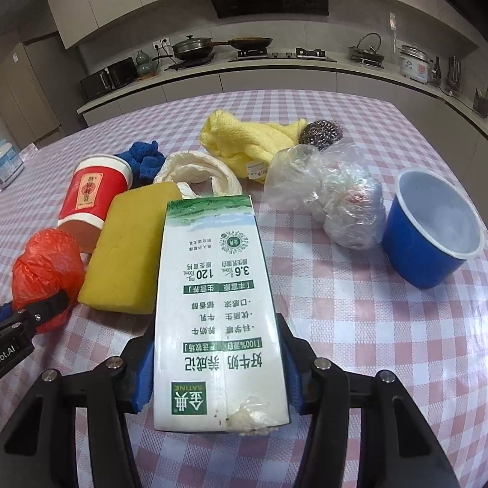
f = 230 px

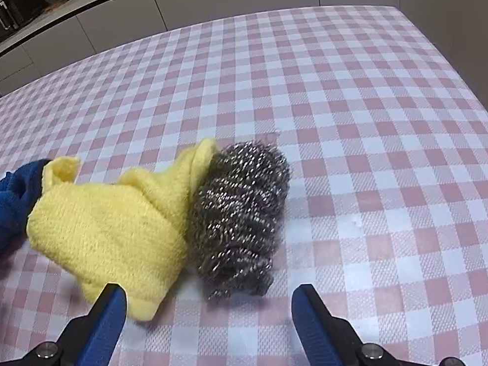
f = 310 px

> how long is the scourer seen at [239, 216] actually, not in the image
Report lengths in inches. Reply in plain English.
Estimated 3.1 inches.
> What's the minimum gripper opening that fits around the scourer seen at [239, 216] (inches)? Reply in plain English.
1.7 inches wide.
